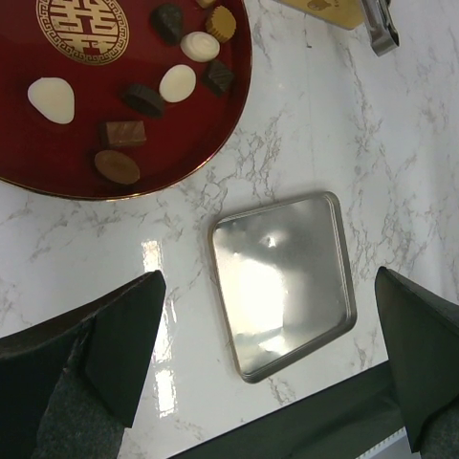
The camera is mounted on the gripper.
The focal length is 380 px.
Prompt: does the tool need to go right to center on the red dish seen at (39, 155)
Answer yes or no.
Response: No

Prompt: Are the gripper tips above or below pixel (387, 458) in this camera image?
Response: Above

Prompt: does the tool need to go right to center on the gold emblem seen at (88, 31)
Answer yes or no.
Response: No

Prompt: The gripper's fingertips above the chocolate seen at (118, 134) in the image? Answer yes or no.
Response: No

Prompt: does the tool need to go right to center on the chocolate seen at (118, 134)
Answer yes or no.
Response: No

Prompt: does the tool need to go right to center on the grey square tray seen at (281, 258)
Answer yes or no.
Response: Yes

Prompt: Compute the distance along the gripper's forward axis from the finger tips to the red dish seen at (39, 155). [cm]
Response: 15.2cm

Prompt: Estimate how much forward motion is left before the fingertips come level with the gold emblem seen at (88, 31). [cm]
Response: 24.8cm

